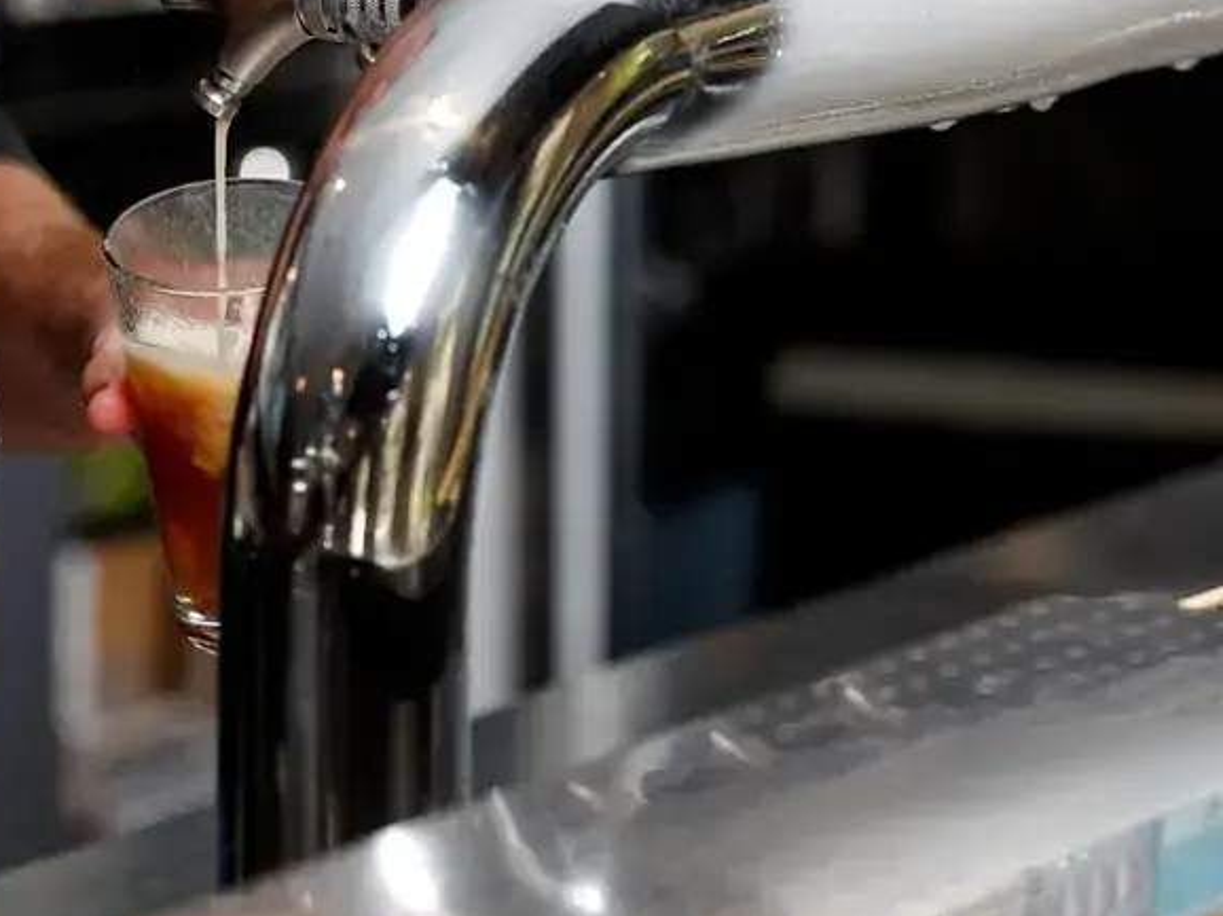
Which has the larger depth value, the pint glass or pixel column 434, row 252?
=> pint glass
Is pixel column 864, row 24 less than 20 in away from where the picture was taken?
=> No.
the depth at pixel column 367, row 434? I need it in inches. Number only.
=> 44.7
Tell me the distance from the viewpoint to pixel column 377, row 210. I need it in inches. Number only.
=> 44.6
